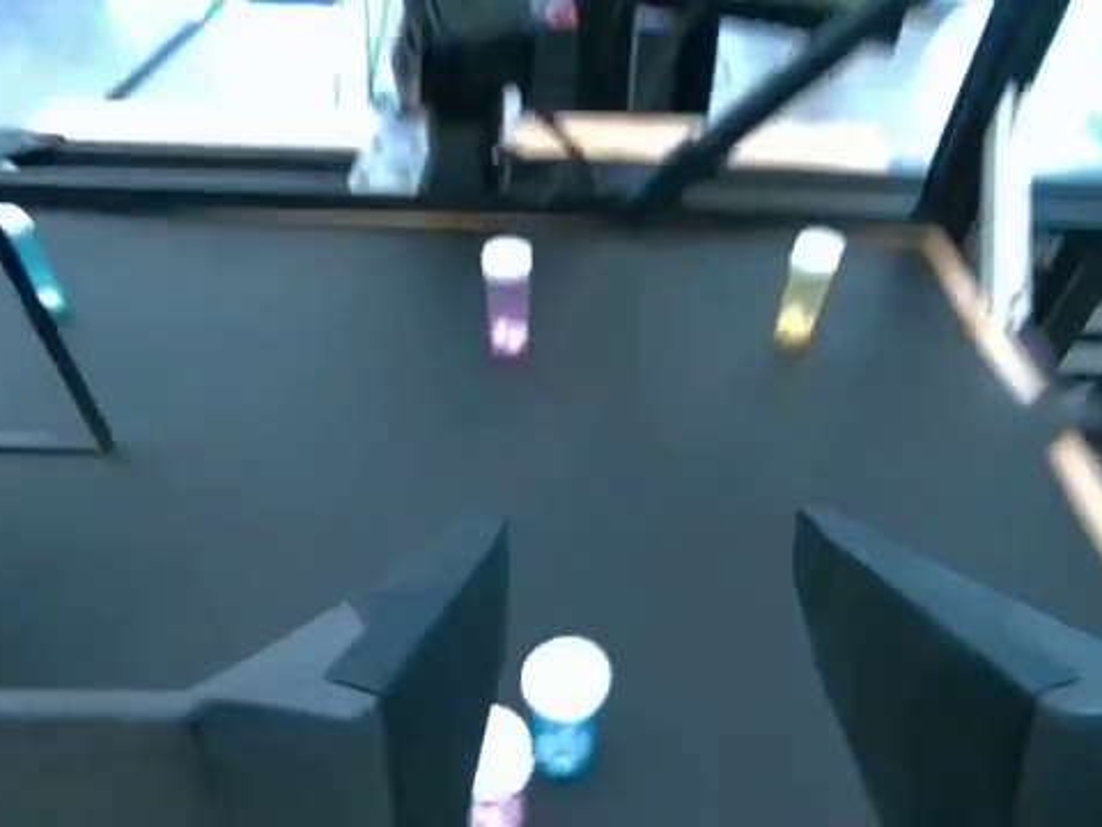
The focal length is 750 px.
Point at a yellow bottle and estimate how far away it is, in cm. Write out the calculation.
Pixel: (818, 249)
Edges: (785, 347), (825, 227)
Span in pixels = √((825 - 785)² + (347 - 227)²) = 126 px
Real span ≈ 7.6 cm
Distance = focal length × real span / span in pixels = 750 × 7.6 / 126 = 45.2 cm
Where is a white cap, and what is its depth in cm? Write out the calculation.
Pixel: (568, 667)
Edges: (522, 679), (611, 679)
Span in pixels = 611 - 522 = 89 px
Real span ≈ 2.9 cm
Distance = focal length × real span / span in pixels = 750 × 2.9 / 89 = 24.4 cm
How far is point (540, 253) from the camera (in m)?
0.530
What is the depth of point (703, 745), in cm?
29.1
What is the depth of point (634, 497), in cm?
37.7
